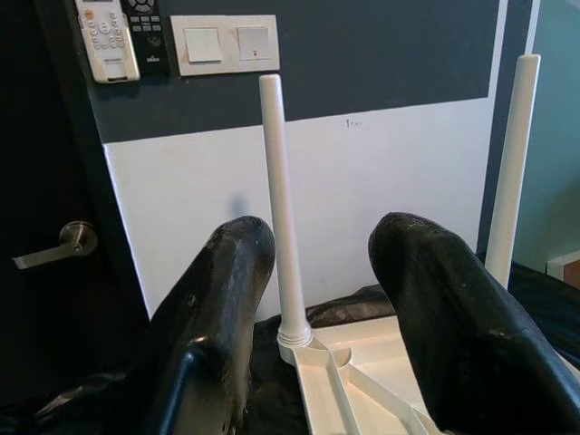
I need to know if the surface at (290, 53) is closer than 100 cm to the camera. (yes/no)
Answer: Yes
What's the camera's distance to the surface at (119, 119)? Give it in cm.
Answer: 54.3 cm
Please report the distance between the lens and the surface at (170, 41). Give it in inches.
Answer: 20.8 in
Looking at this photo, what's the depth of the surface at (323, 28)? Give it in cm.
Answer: 62.1 cm
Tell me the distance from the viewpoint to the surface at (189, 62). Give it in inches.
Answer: 21.6 in
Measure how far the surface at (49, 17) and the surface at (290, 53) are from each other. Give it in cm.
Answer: 33.9 cm
